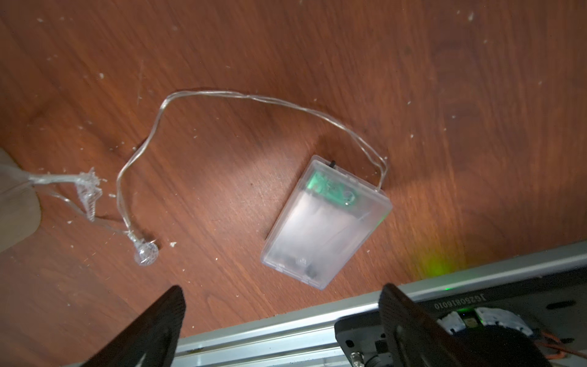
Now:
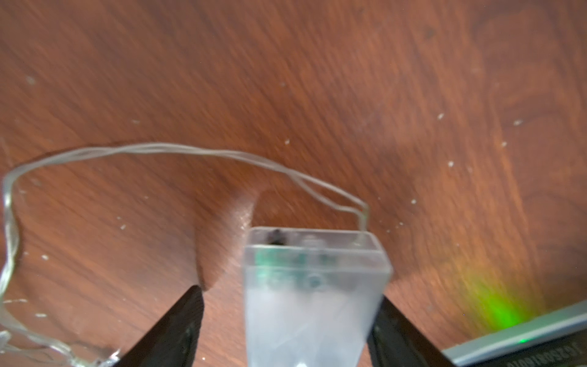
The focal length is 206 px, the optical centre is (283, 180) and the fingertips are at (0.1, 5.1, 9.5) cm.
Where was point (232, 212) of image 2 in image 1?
[269, 141]
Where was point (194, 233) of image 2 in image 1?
[240, 151]
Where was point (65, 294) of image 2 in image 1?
[137, 182]
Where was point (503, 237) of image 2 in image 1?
[440, 198]
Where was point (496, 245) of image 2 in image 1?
[435, 203]
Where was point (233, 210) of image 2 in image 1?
[270, 140]
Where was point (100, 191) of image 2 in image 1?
[189, 108]
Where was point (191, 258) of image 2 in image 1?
[233, 170]
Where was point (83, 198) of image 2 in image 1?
[176, 111]
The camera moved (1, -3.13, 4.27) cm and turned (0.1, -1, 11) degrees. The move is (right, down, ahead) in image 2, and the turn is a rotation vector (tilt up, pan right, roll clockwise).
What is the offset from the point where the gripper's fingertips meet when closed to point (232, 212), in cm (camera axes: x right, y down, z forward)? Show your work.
Match in image 1: (269, 141)
Lens distortion: small, but non-square pixels can throw off triangulation
Depth ≈ 8.0 cm
Right of the camera = (x - centre x) * depth / focal length = (232 - 283) * 8.0 / 206 = -2.0 cm
Down from the camera = (y - centre y) * depth / focal length = (212 - 180) * 8.0 / 206 = 1.2 cm
From the fingertips = (right, down, depth) - fingertips = (-2.0, 1.2, 8.0) - (0.1, 5.1, 9.5) = (-2.1, -3.9, -1.5) cm
Between the fingers? no
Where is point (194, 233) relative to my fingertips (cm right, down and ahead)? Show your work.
Match in image 1: (240, 151)
Lens distortion: small, but non-square pixels can throw off triangulation
Depth ≈ 8.4 cm
Right of the camera ≈ -3.6 cm
Down from the camera ≈ 2.0 cm
From the fingertips = (right, down, depth) - fingertips = (-3.6, 2.0, 8.4) - (0.1, 5.1, 9.5) = (-3.7, -3.1, -1.1) cm
Between the fingers? no
